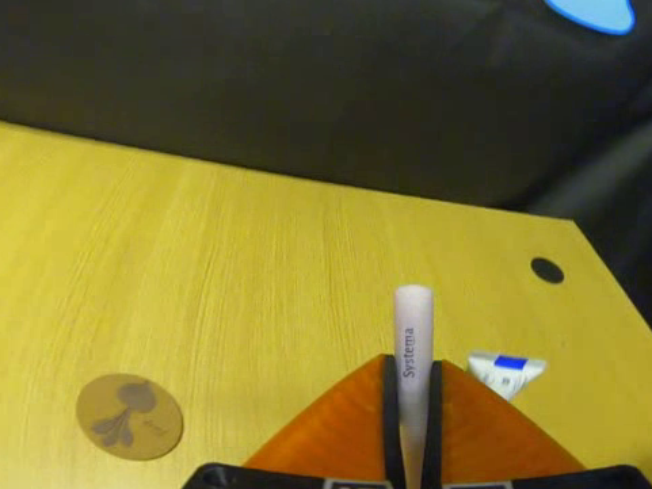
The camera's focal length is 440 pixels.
(1) How far is the white toothbrush at (411, 327) from me, looking through this camera?
1: 8.5 centimetres
2: 3.1 centimetres
3: 14.0 centimetres
4: 5.2 centimetres
Solution: 3
(2) How far is the round brown coaster at (129, 416) from me, looking through this camera?
1: 29.8 centimetres
2: 20.9 centimetres
Solution: 1
(3) How far is the surface at (100, 178) from me, looking through this camera?
1: 33.8 centimetres
2: 50.1 centimetres
Solution: 2
(4) How far is the surface at (167, 419) from me, looking through this camera?
1: 30.7 centimetres
2: 52.7 centimetres
3: 17.9 centimetres
4: 10.4 centimetres
Solution: 1
(5) How far is the surface at (502, 132) from me, looking through this camera?
1: 56.5 centimetres
2: 111.6 centimetres
Solution: 1
(6) How far is the surface at (288, 92) from me, looking through this camera?
1: 73.7 centimetres
2: 49.8 centimetres
3: 33.6 centimetres
4: 109.0 centimetres
Solution: 2
(7) For my depth test, please say which of the surface at (416, 298) and the surface at (75, 187) is the farther object.
1: the surface at (75, 187)
2: the surface at (416, 298)
Solution: 1
(8) Need depth of the surface at (80, 191) from the camera.
1: 47.2 centimetres
2: 83.9 centimetres
3: 26.5 centimetres
Solution: 1
